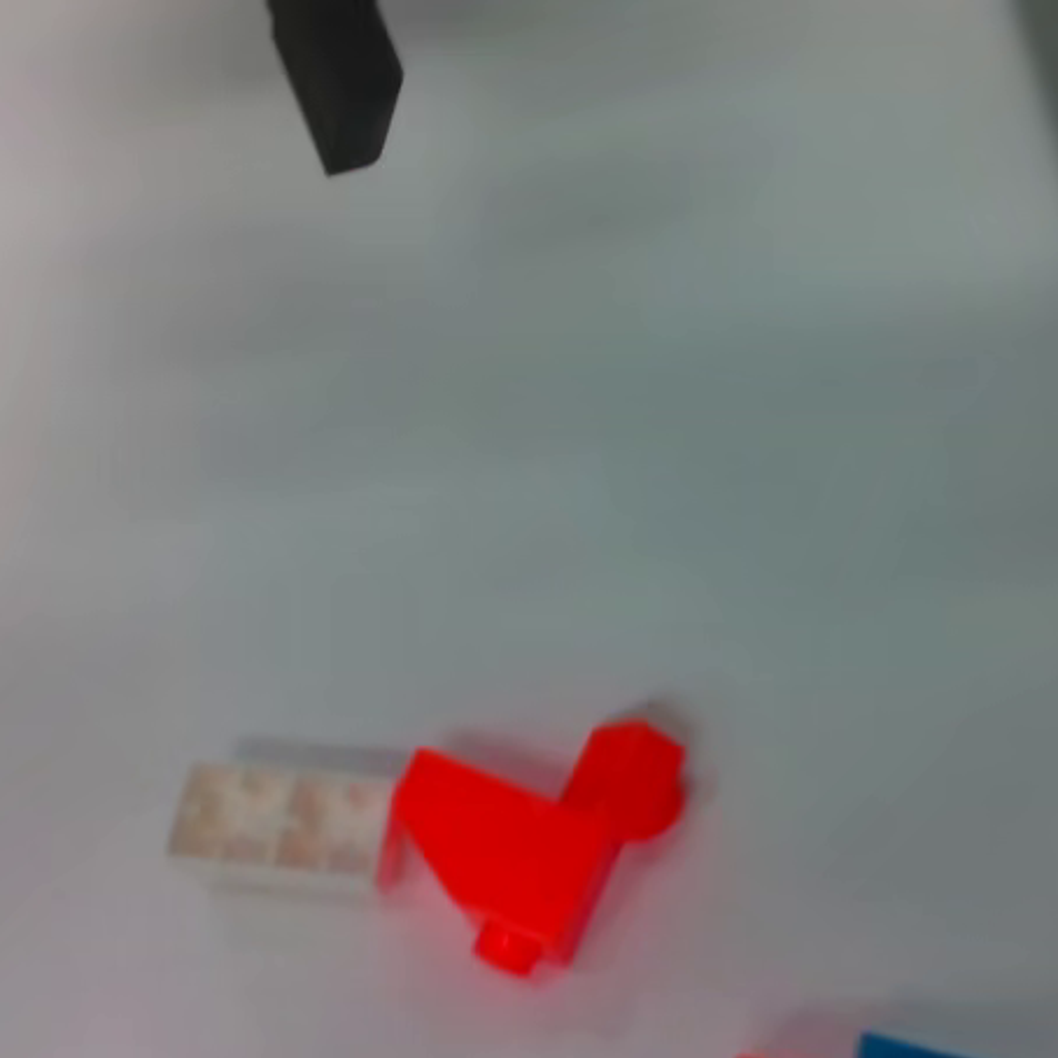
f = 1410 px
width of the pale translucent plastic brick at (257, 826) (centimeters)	1.6
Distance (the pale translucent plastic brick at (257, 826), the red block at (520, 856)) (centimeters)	3.9
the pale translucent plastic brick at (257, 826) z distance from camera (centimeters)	20.5
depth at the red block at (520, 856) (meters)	0.199
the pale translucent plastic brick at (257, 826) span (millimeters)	32
